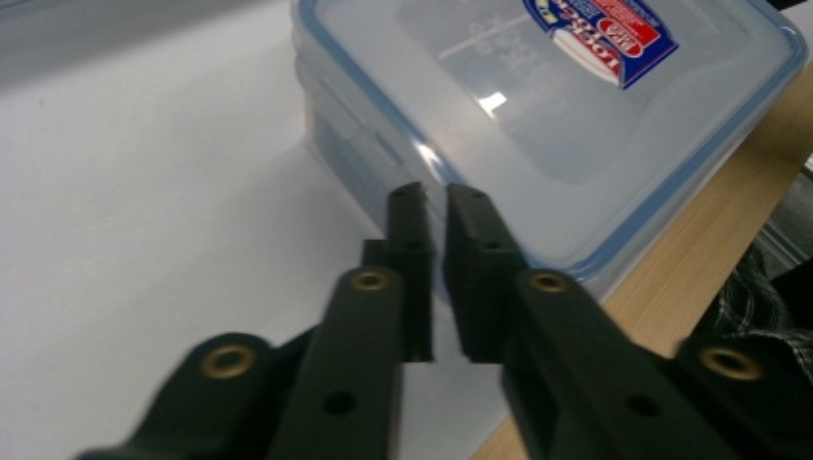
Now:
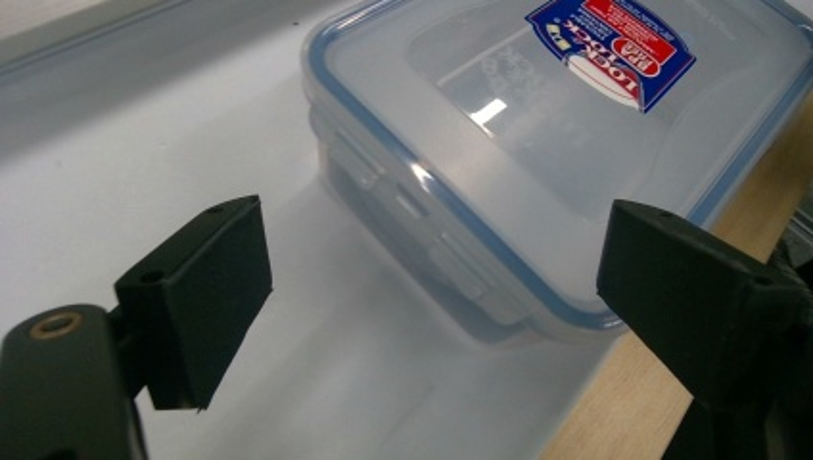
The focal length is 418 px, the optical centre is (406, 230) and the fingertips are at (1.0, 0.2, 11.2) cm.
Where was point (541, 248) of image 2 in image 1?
[515, 205]
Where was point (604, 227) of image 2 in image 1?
[579, 192]
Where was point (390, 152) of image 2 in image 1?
[372, 102]
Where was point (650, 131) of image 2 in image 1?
[628, 107]
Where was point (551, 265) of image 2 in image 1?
[524, 222]
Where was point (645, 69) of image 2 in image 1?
[628, 50]
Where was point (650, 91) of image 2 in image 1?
[631, 70]
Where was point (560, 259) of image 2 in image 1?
[538, 219]
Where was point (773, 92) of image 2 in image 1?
[752, 84]
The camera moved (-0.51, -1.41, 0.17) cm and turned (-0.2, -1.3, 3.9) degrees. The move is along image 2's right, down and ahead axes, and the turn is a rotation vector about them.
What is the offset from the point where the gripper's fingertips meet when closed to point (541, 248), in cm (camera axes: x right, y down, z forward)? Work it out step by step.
Match in image 1: (515, 205)
Lens distortion: small
With the camera's turn undone = (515, 205) rotated by (0.2, 1.3, -3.9) degrees = (523, 196)
Shift in y = 196 - 248 = -52 px
Pixels from centre = 196 - 230 = -34 px
Depth = (focal length × move down - pixels from centre × move ahead) / shift = (418 × (-1.41) - (-34) × 0.17) / (-52) = (-589.38 - (-5.78)) / (-52) = -583.6 / (-52) = 11.2 cm
Right of the camera = (x - centre x) × depth / focal length = (541 - 406) × 11.2 / 418 = 3.6 cm
Down from the camera = (y - centre y) × depth / focal length = (248 - 230) × 11.2 / 418 = 0.5 cm
From the fingertips = (right, down, depth) - fingertips = (3.6, 0.5, 11.2) - (1.0, 0.2, 11.2) = (2.6, 0.3, 0.0) cm
Would closing now pinch that exact spot? maybe
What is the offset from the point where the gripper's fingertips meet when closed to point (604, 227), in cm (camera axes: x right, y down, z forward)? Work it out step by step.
Match in image 1: (579, 192)
Lens distortion: small
With the camera's turn undone = (579, 192) rotated by (0.2, 1.3, -3.9) degrees = (587, 178)
Shift in y = 178 - 227 = -49 px
Pixels from centre = 178 - 230 = -52 px
Depth = (focal length × move down - pixels from centre × move ahead) / shift = (418 × (-1.41) - (-52) × 0.17) / (-49) = (-589.38 - (-8.84)) / (-49) = -580.54 / (-49) = 11.8 cm
Right of the camera = (x - centre x) × depth / focal length = (604 - 406) × 11.8 / 418 = 5.6 cm
Down from the camera = (y - centre y) × depth / focal length = (227 - 230) × 11.8 / 418 = -0.1 cm
From the fingertips = (right, down, depth) - fingertips = (5.6, -0.1, 11.8) - (1.0, 0.2, 11.2) = (4.6, -0.3, 0.6) cm
Would closing now pinch that exact spot? maybe
